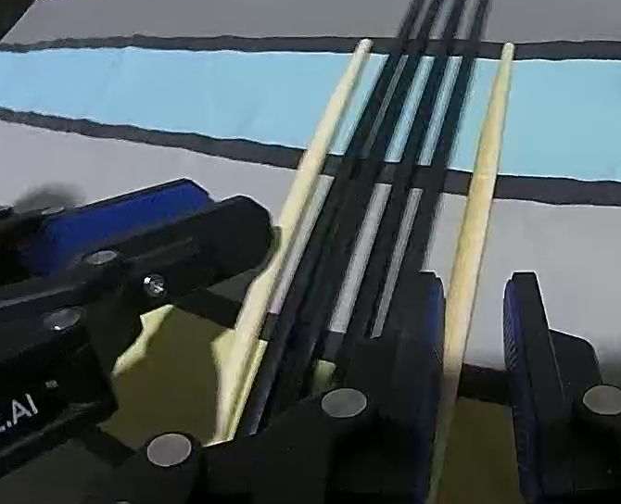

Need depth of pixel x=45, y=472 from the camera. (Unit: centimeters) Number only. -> 16
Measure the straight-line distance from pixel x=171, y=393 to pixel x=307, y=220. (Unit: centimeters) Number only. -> 6
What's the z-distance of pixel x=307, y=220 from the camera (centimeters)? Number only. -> 16
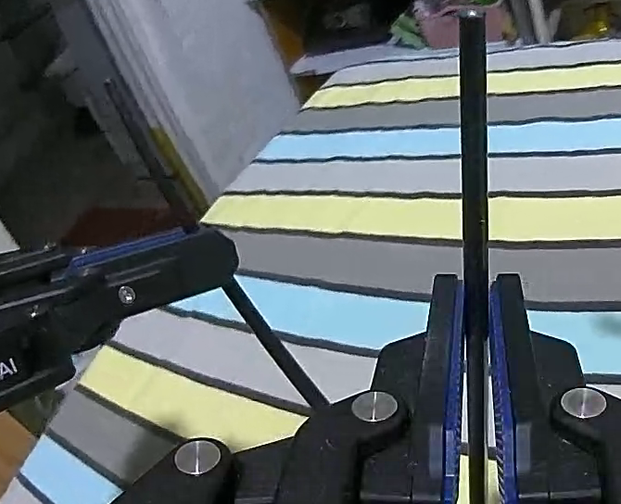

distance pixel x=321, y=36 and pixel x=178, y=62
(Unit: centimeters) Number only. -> 45
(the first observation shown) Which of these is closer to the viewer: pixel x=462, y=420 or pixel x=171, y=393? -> pixel x=462, y=420
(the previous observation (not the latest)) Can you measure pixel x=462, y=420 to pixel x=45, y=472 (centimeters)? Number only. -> 13
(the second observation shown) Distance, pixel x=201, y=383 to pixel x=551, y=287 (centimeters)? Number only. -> 26
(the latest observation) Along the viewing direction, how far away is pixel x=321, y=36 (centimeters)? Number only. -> 156
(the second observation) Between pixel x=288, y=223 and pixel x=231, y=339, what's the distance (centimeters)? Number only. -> 13
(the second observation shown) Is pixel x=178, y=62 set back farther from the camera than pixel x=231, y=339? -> yes
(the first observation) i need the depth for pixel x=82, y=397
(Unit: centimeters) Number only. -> 9
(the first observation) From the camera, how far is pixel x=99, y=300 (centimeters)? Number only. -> 11
